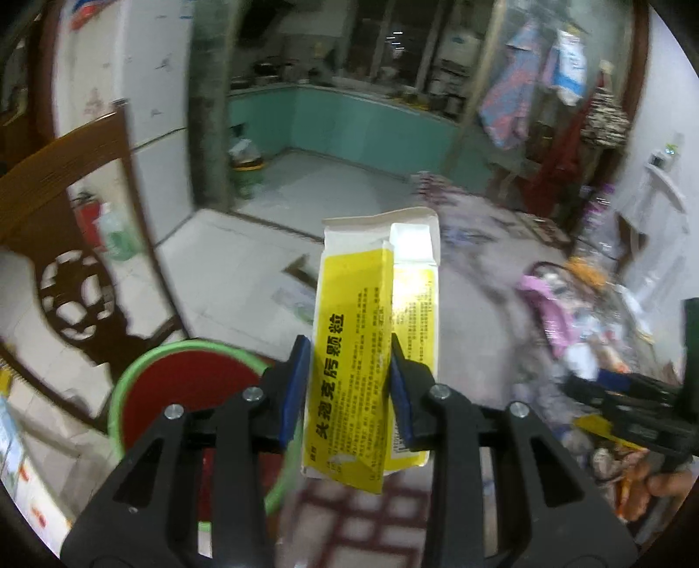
lens-to-green-rimmed red bin at <184, 389> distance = 32.6 cm.
distance from camera to the flattened yellow medicine box at <371, 350> = 10.1 cm.
the green-rimmed red bin at <184, 389>–the flattened yellow medicine box at <371, 350> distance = 37.2 cm.
point <339, 442>-point <521, 314> closer to camera = Point <339, 442>.
